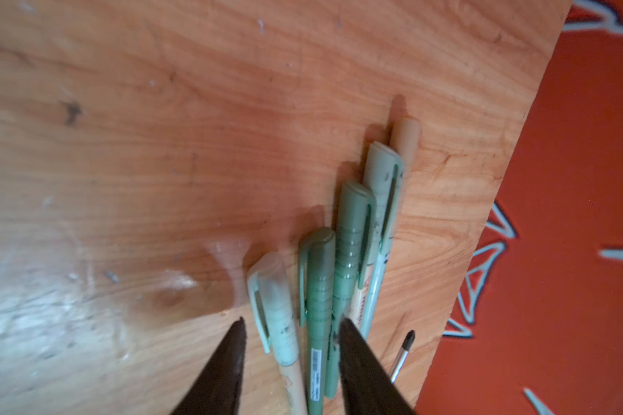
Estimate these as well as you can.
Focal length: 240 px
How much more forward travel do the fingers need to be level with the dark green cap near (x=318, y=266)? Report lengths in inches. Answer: 0.9
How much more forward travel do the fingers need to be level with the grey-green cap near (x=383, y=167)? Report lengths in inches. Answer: 1.6
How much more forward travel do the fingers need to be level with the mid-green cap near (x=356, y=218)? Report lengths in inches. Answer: 1.2
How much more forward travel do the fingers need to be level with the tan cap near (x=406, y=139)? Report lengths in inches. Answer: 1.9
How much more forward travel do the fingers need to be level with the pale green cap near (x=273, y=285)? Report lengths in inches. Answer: 0.4
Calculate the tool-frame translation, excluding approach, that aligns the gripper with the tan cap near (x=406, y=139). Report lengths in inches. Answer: right: 2.2 / up: 2.4
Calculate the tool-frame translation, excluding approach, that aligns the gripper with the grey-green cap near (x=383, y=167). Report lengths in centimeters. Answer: right: 4.3 / up: 5.0
